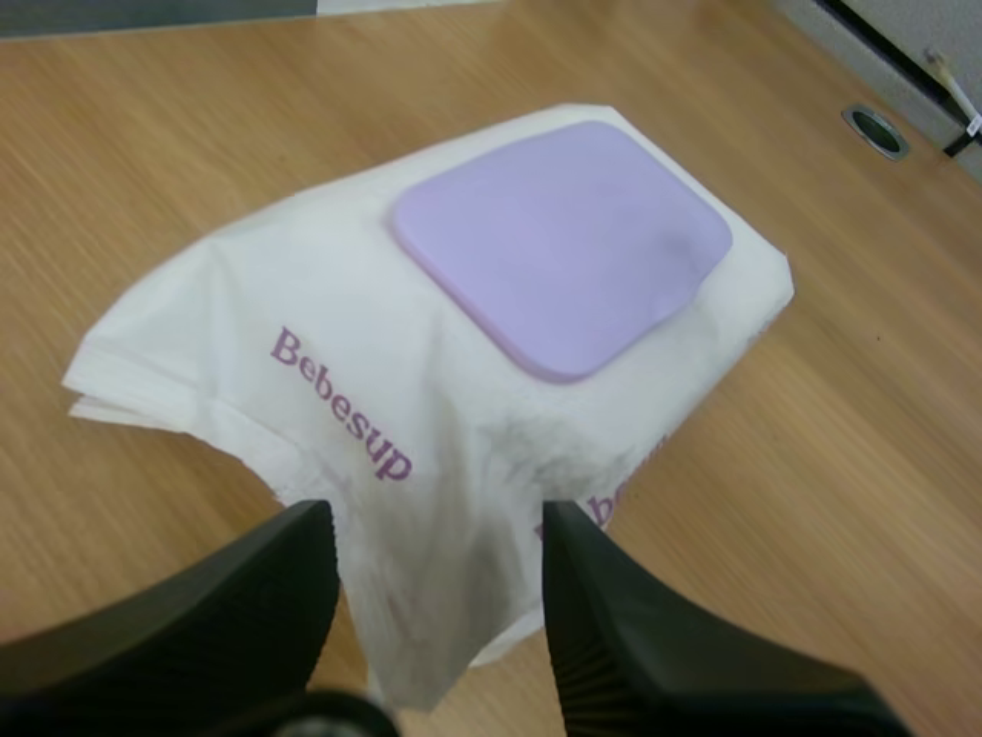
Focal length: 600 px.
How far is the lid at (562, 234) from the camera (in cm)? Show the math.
Real span: about 6.9 cm
Edges: (484, 154), (654, 327)
Span in pixels = sqrt((654 - 484)^2 + (327 - 154)^2) = 243 px
Depth = focal length * real span / span in pixels = 600 * 6.9 / 243 = 17.0 cm
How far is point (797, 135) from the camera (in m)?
0.482
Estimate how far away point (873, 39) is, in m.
0.626
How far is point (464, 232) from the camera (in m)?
0.150
